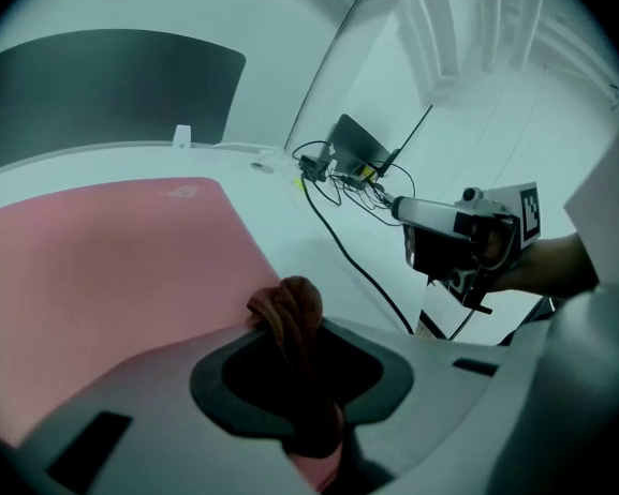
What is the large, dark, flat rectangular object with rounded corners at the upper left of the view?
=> It appears to be a dark screen or panel standing at the back of the table.
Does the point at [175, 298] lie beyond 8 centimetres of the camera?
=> yes
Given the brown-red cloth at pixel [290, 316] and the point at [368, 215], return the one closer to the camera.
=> brown-red cloth at pixel [290, 316]
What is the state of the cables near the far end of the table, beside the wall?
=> Loose and tangled
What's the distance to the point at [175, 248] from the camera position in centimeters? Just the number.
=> 13.5
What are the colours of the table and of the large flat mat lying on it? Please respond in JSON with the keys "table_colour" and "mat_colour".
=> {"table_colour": "white", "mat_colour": "pink"}
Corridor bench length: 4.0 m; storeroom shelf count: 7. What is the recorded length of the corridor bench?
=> The recorded length of the corridor bench is 4.0 m.
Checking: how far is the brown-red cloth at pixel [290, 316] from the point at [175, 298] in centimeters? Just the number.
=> 10.0
